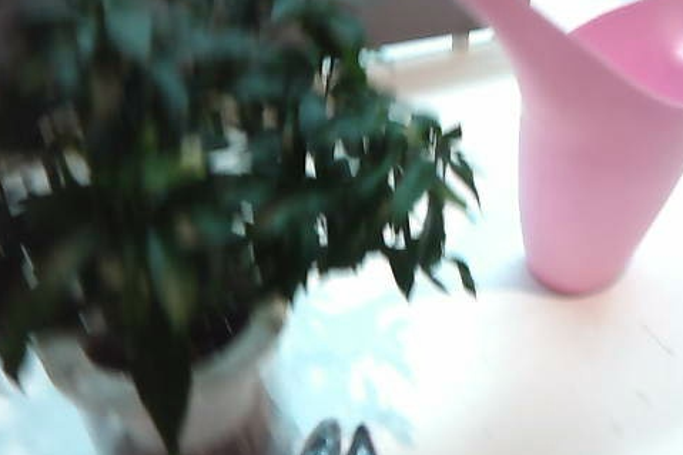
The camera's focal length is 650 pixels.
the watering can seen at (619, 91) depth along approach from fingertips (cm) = 29.0
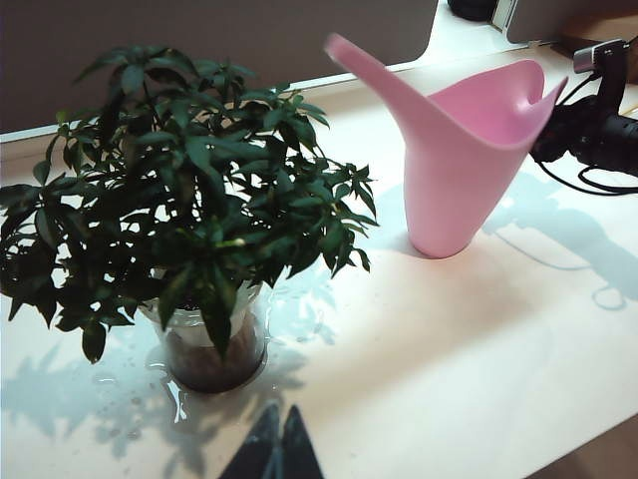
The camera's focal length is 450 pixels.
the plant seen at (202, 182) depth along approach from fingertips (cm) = 14.2
